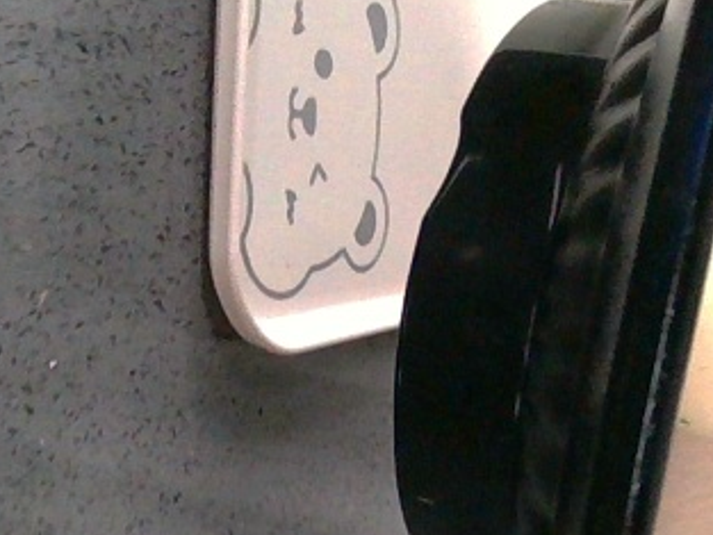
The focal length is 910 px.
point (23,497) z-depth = 20cm
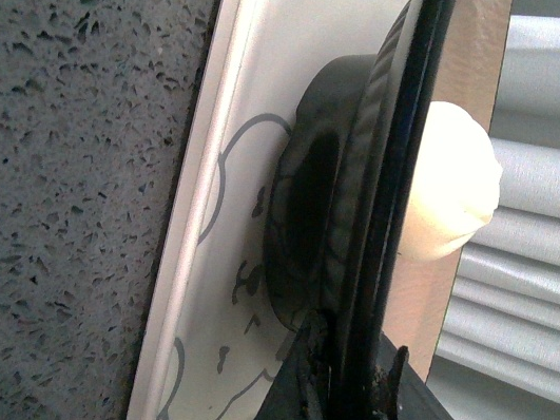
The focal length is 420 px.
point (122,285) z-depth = 10cm
